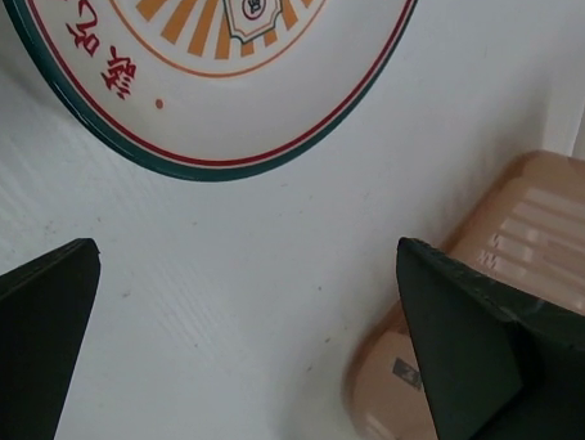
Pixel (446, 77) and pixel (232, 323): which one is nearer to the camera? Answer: Pixel (232, 323)
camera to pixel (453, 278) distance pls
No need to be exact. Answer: Roughly 0.11 meters
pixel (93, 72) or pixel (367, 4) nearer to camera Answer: Pixel (93, 72)
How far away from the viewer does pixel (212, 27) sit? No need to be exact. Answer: Roughly 0.18 meters
